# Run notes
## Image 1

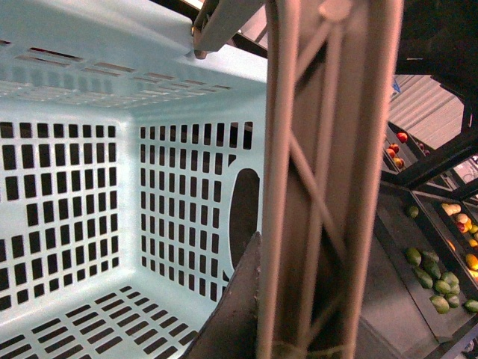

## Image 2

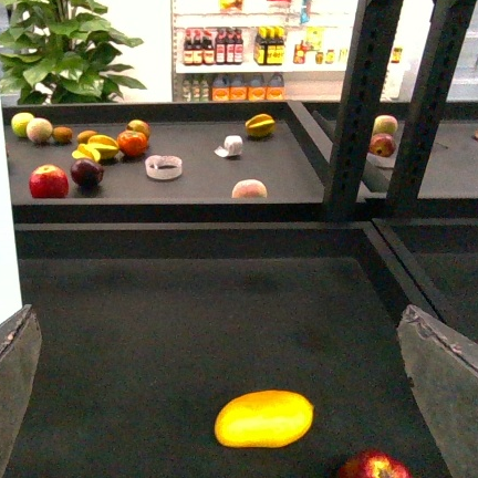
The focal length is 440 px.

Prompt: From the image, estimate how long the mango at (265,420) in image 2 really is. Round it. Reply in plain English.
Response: I'd guess 5in.

